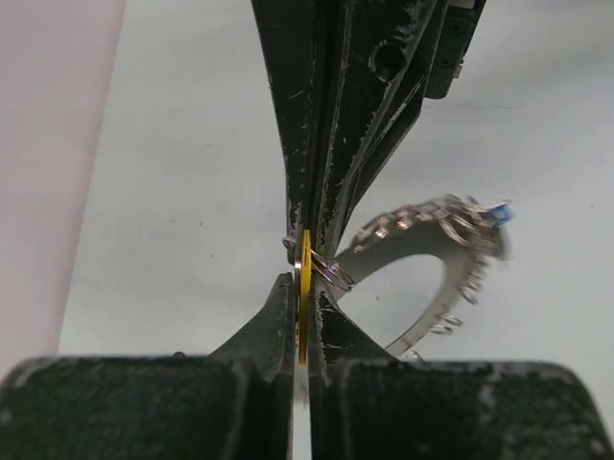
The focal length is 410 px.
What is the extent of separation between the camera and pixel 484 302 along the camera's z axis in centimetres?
37.2

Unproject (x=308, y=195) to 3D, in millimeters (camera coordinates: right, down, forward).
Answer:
(0, -12, 136)

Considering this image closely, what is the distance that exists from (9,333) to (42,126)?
0.983 feet

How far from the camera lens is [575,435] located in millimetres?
31

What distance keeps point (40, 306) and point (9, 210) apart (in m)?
0.151

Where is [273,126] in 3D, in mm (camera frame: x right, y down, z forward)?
(-40, -126, 506)

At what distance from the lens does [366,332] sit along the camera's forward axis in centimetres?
41.8

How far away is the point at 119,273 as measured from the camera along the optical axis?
59.6cm

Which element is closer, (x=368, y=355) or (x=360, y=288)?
(x=368, y=355)

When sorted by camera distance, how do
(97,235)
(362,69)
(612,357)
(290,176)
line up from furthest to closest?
1. (97,235)
2. (612,357)
3. (290,176)
4. (362,69)

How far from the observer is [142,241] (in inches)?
23.00

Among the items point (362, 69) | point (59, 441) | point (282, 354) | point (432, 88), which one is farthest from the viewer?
point (432, 88)

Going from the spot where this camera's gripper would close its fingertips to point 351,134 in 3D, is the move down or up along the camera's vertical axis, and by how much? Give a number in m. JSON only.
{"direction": "up", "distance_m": 0.047}

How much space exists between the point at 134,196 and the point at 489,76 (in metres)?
0.486

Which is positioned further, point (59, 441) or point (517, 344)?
point (517, 344)

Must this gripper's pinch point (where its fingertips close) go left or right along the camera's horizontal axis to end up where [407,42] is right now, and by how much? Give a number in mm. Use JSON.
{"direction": "right", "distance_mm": 25}

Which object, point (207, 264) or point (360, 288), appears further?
point (207, 264)

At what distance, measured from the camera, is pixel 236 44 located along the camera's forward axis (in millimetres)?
550

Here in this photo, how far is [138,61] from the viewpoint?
638mm

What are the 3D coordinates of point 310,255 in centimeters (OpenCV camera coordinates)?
(0.1, 0.8, 13.5)

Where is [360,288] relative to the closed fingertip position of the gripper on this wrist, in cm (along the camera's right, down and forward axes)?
(5.6, 4.2, 27.9)

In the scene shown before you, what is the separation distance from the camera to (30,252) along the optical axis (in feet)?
1.955

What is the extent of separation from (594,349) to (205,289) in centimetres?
40.8

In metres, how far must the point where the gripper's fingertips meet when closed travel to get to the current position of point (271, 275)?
0.333

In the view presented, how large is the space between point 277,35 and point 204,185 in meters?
0.452

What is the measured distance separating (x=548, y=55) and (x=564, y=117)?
0.062 m

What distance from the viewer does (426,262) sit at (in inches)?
15.72
